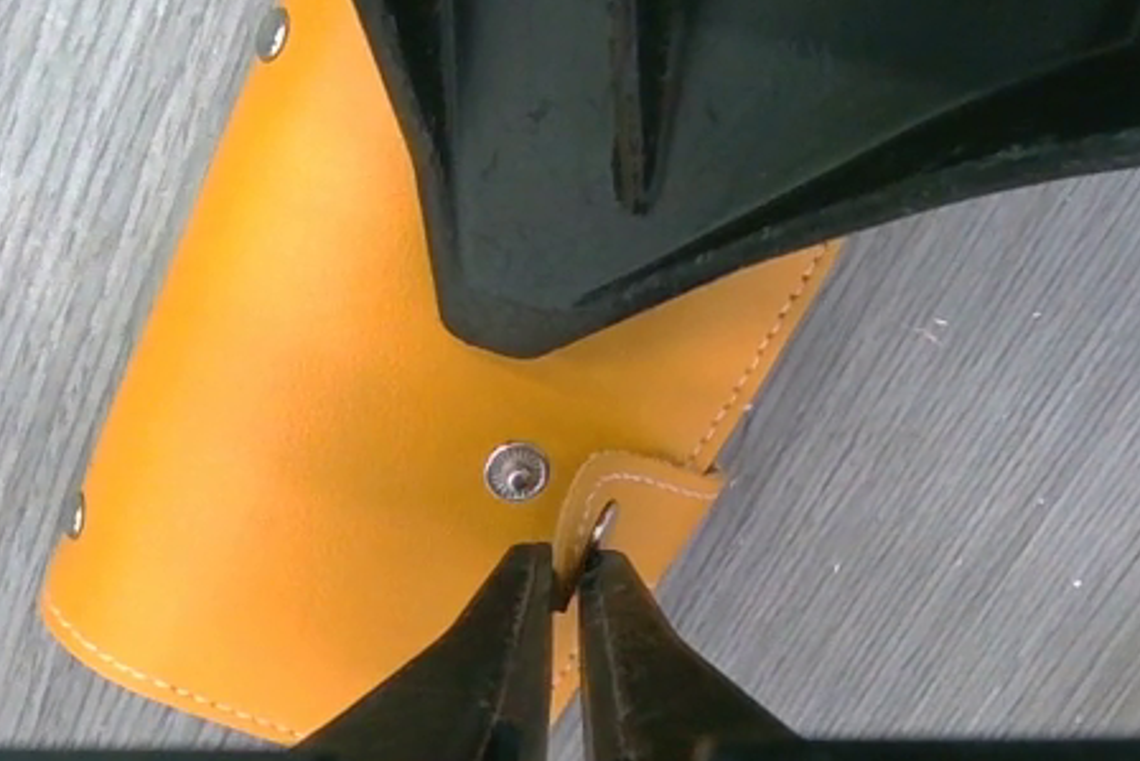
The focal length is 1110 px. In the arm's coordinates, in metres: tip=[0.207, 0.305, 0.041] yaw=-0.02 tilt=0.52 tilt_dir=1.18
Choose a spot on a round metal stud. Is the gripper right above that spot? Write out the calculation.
Round metal stud: at (517, 472)
Spot straight below the gripper: (524, 479)
Error right in the image ≈ -0.005 m
Error up in the image ≈ 0.013 m
Image right, in the arm's axes = (cos(yaw), sin(yaw)) = (cos(-0.02), sin(-0.02)) = (1.000, -0.020)
Image up, in the arm's axes = (-sin(yaw), cos(yaw)) = (0.020, 1.000)
Move = error right × image right + error up × image up = -0.005 × (1.000, -0.020) + 0.013 × (0.020, 1.000) = (-0.005, 0.013) m
Target = tip + move = (0.207, 0.305) + (-0.005, 0.013) = (0.202, 0.318) m
Length of the move = √((-0.005)² + 0.013²) = 0.014 m
Lined up (within 0.02 m)? 0.014 < 0.02, so yes
